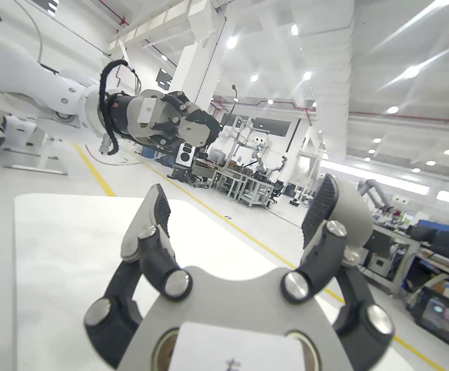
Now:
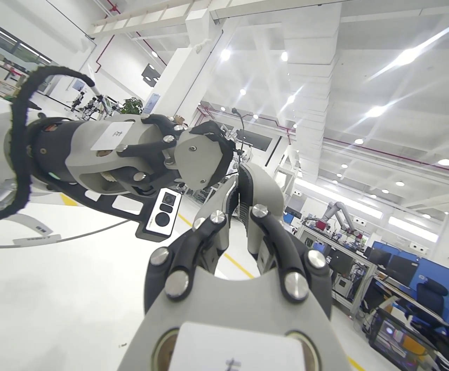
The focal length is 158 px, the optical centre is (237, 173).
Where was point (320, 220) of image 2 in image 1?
hidden
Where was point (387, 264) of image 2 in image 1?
[433, 241]
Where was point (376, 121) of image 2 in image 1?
[413, 83]
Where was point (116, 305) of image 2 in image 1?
hidden
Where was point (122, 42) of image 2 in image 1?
[134, 52]
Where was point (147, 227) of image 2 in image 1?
moved
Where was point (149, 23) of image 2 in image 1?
[155, 27]
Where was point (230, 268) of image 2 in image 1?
[259, 252]
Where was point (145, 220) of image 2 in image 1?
moved
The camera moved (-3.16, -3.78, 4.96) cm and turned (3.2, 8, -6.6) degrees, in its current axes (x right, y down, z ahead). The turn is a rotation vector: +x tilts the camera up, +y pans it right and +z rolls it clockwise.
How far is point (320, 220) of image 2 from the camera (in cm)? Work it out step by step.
In image 1: hidden, so can't triangulate
Estimated depth ~ 349.3 cm
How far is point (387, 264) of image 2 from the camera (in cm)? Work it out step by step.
In image 1: (433, 241)
Lens distortion: small
Corrected for the turn = (433, 241) rotated by (-3.2, -8, 6.6) degrees = (381, 260)
Disparity in x = 381 - 387 = -6 px, too small to triangulate
Estimated depth ~ 266.7 cm
